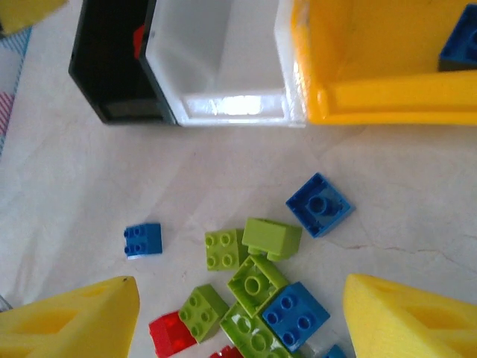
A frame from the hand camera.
- Does the red lego at (171, 335) sit on the left-hand side of the gripper in this picture? Write 1 for yes and 0 for no.
= 1
- Does the blue brick at (295, 315) sit on the left-hand side of the gripper in this picture? Write 1 for yes and 0 for no.
= 0
- Does the orange-yellow bin at (368, 52) sit on the left-hand side of the gripper in this picture? Write 1 for yes and 0 for no.
= 0
- tcp to the red lego at (171, 335) along the approach axis, how far
Answer in centimeters. Just the number.
= 8.9
- if the hand moves 39 centimetres straight ahead, does it still fall short of the orange-yellow bin at (368, 52)
Write 1 for yes and 0 for no.
= 0
